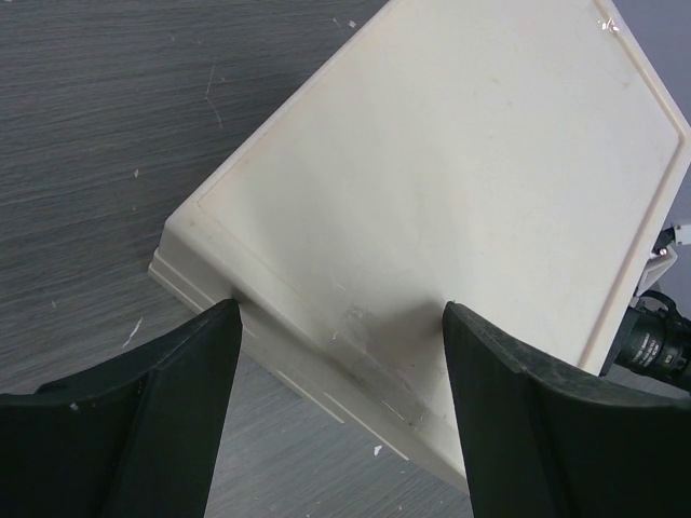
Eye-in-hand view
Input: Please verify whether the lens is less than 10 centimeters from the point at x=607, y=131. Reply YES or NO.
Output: NO
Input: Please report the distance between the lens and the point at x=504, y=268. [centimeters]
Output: ~16.2 centimeters
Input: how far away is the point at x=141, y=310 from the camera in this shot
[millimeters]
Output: ~321 millimeters
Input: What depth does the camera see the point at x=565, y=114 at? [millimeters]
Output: ~189 millimeters
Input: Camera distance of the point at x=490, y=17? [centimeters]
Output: ~17.3 centimeters
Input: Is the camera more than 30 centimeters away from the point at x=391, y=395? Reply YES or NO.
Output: NO
